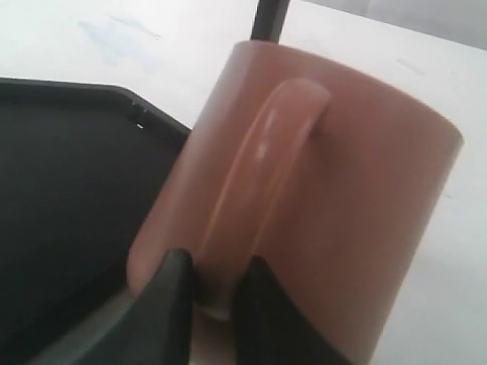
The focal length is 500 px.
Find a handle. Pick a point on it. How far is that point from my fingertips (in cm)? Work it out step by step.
Where the fingertips would meet: pixel (213, 290), depth ≈ 12.0 cm
Handle: pixel (293, 110), depth ≈ 10.8 cm
Ahead = object depth − fingertip depth = 10.8 − 12.0 = -1.2 cm
Right of the fingertips ≈ 1.8 cm
Down from the fingertips ≈ -4.2 cm
Total distance = √(ahead² + right² + down²) = √((-1.2)² + 1.8² + (-4.2)²) = 4.7 cm
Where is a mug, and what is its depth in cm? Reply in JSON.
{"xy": [312, 168], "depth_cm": 11.6}
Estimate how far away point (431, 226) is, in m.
0.316
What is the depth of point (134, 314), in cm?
8.6
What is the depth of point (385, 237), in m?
0.123
